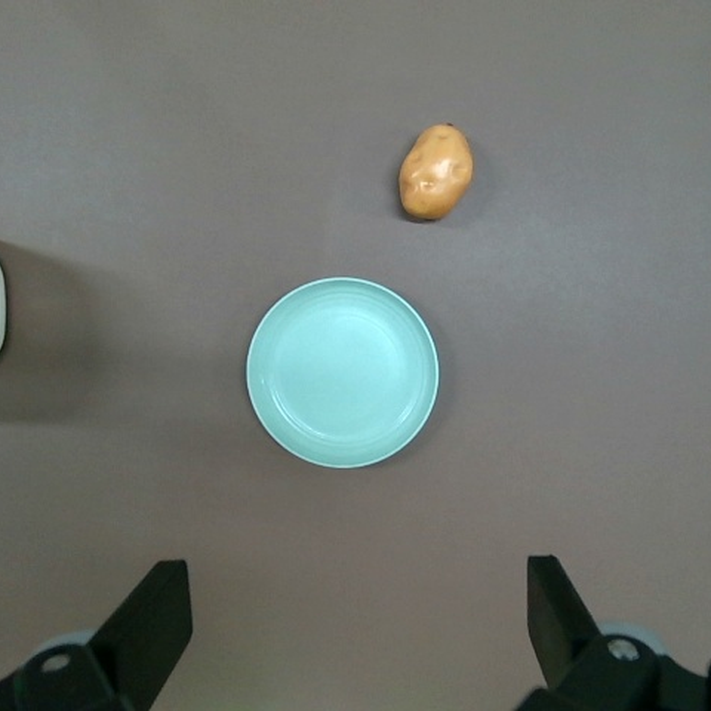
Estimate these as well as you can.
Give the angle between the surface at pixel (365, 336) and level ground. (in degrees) 1 deg
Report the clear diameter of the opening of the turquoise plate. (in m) 0.184 m
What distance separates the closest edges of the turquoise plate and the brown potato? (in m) 0.077 m
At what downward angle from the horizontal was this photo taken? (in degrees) 83 deg
